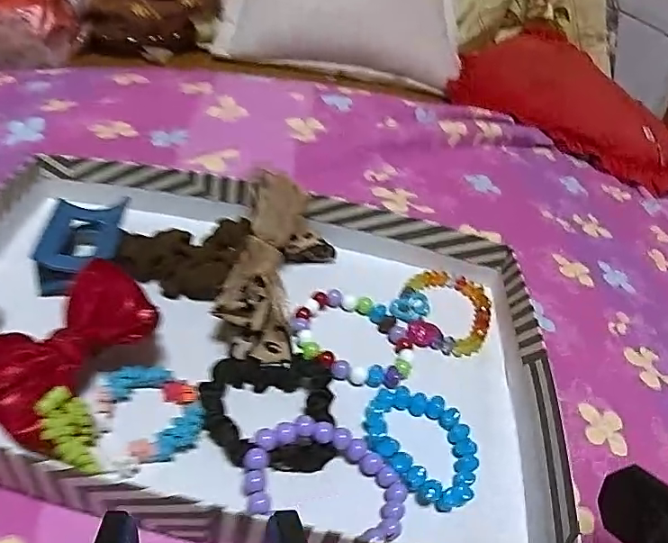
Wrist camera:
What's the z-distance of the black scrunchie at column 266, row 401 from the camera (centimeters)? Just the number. 25.9
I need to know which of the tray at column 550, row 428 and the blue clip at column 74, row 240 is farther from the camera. blue clip
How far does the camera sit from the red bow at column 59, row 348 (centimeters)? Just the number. 22.2
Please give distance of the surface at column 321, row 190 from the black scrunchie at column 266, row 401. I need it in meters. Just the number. 0.223
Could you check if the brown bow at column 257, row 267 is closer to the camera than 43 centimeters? yes
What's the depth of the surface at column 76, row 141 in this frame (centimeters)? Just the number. 45.4
